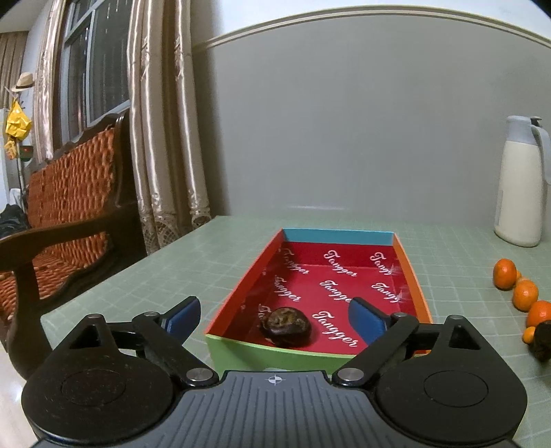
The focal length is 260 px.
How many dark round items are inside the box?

Just one

Note to self: check how much farther the spot at pixel column 213, row 157 is from the camera than the spot at pixel column 247, row 50. Use a full sentence.

The additional distance from the camera to the spot at pixel column 213, row 157, beyond the spot at pixel column 247, row 50, is 16 cm.

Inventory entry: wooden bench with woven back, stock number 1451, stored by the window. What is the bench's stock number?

The bench's stock number is 1451.

Which sits closer to the camera, the box at column 411, row 276 or the spot at pixel column 476, row 195, in this frame? Use a full sentence.

For the box at column 411, row 276 versus the spot at pixel column 476, row 195, closer to the camera is the box at column 411, row 276.

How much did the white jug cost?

Can't tell from the photo

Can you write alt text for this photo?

A robot gripper faces an open box on a pale green table, with orange fruit and a white jug to the right.

